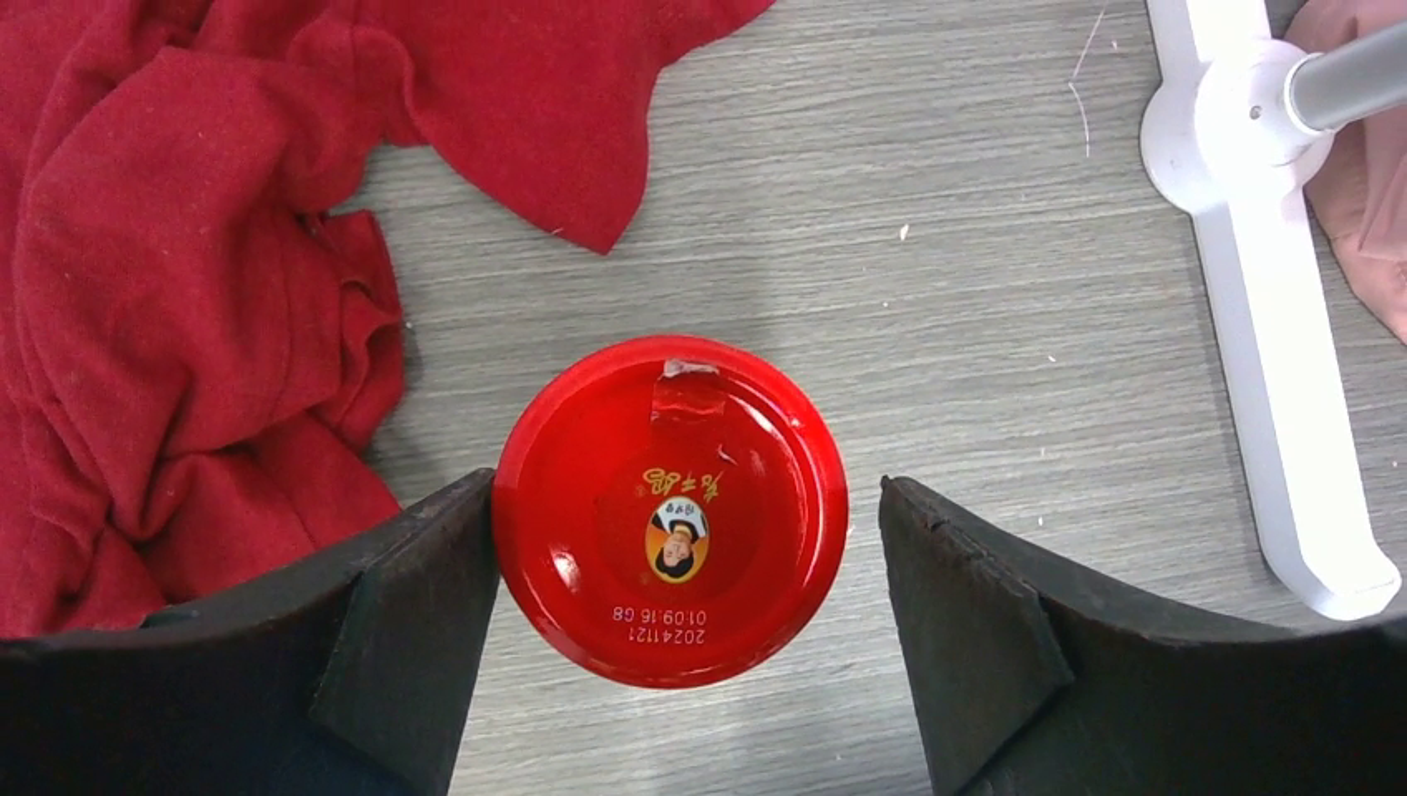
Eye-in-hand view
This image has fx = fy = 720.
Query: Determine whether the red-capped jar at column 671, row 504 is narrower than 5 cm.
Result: No
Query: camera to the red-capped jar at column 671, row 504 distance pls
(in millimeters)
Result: 133 mm
